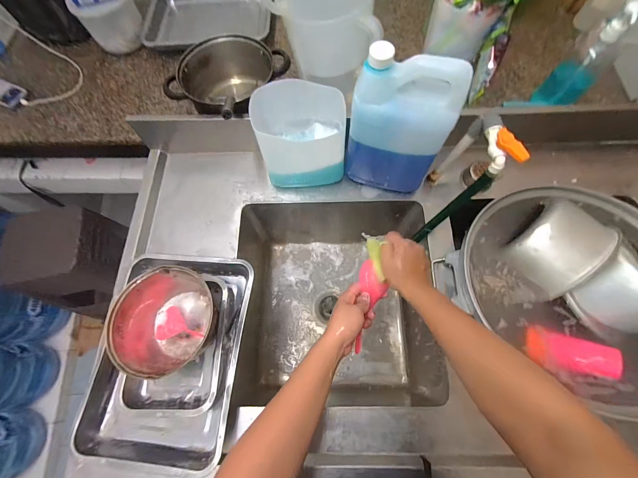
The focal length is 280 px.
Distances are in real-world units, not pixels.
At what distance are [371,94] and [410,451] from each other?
0.641 metres

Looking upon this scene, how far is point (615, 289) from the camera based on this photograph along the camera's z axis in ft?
1.792

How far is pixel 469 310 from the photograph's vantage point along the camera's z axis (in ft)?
1.895

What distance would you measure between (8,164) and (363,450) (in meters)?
1.423

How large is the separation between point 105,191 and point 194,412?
1.010 meters

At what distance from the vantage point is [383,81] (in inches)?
18.72

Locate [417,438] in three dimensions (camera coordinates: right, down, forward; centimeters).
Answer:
(18.3, 37.0, 52.7)

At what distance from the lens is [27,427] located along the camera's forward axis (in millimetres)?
1262

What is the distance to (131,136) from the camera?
2.544 feet

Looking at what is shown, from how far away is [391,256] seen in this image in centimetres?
54.7

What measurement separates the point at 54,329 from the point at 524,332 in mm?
1857

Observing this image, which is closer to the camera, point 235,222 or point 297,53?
point 297,53

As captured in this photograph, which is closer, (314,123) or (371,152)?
(371,152)

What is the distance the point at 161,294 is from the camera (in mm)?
607

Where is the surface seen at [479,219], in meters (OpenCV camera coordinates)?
(0.363, -0.044, 0.641)

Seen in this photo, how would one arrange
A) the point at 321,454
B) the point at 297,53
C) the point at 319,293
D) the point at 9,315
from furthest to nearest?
the point at 9,315, the point at 319,293, the point at 297,53, the point at 321,454

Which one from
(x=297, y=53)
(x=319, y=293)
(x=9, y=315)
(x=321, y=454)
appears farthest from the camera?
(x=9, y=315)

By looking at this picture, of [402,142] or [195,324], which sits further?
[195,324]

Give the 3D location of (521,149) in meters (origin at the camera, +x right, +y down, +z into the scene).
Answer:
(0.319, -0.141, 0.448)

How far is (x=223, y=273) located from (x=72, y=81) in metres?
0.769

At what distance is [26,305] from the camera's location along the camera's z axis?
48.79 inches

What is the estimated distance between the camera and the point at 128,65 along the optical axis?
33.92 inches

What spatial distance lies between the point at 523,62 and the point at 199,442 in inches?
49.42
